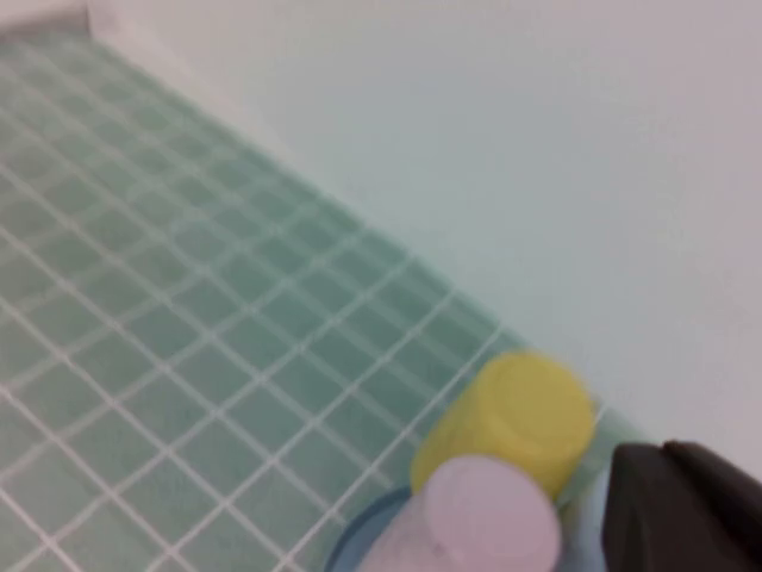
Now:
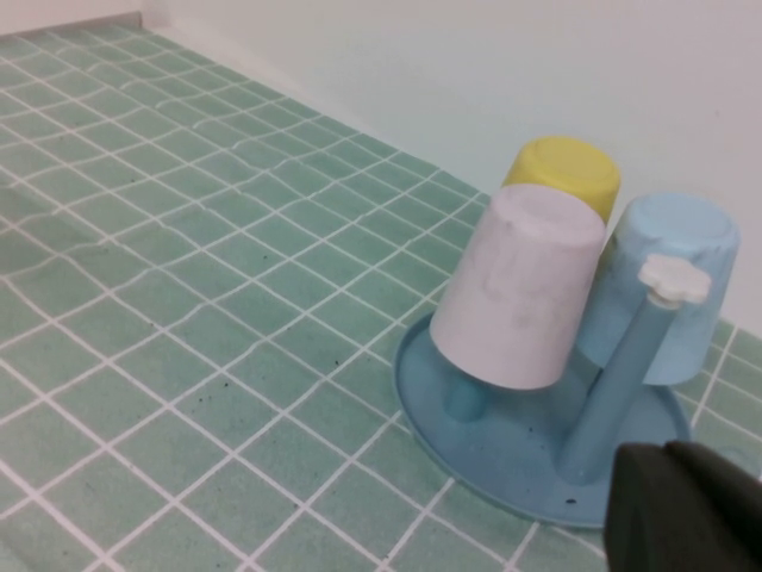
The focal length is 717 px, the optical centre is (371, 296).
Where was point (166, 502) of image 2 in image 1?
out of view
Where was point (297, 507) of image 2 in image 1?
out of view
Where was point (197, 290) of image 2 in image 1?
[96, 471]
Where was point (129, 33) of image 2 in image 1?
[70, 42]
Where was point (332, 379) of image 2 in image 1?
out of view
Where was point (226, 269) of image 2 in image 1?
[137, 434]
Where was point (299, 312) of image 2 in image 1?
[217, 502]
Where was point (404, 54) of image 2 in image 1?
[377, 128]
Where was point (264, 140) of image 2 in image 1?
[210, 214]
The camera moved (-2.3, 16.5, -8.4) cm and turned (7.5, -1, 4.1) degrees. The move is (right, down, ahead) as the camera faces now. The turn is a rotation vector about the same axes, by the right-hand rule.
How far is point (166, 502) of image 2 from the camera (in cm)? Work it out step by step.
Same point in image 1: out of view, so can't triangulate
Depth by eye ≈ 34.1 cm
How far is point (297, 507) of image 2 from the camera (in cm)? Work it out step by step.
Same point in image 1: out of view, so can't triangulate
Depth by eye ≈ 35.3 cm
